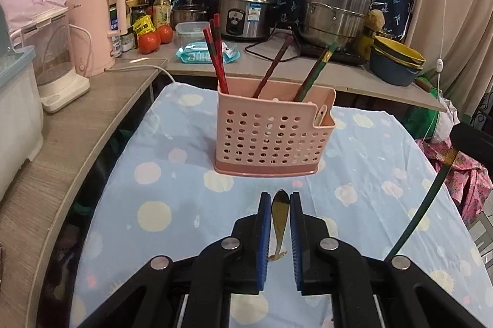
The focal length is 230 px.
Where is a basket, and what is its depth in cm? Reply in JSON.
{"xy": [267, 136], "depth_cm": 34.3}
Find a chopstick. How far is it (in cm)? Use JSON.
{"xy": [289, 40], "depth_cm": 33.7}
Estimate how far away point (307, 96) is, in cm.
38.7
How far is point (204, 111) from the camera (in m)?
0.50
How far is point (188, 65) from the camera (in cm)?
65.0
